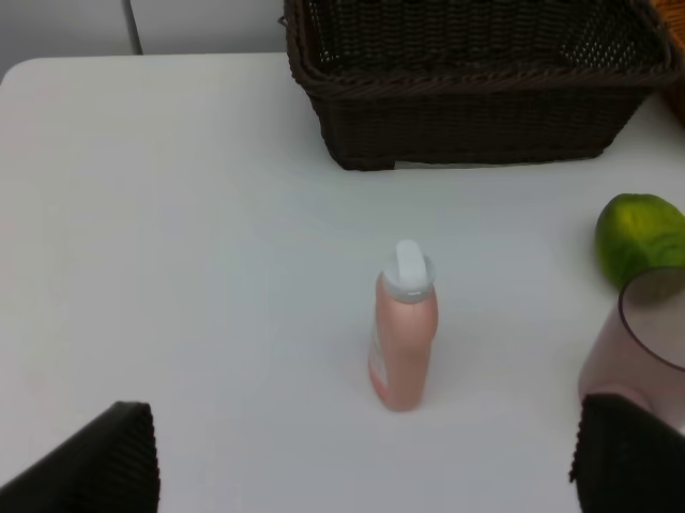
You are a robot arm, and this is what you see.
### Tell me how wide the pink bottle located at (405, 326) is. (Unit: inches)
~1.4 inches.

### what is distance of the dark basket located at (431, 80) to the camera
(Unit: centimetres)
~45.2 centimetres.

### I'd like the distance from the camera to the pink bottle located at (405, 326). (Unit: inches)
~13.4 inches.

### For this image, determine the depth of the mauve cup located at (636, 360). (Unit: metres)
~0.334 metres.

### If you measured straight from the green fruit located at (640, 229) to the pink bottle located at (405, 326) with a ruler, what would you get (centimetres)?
~19.9 centimetres.

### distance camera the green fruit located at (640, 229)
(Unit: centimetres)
~43.7 centimetres.

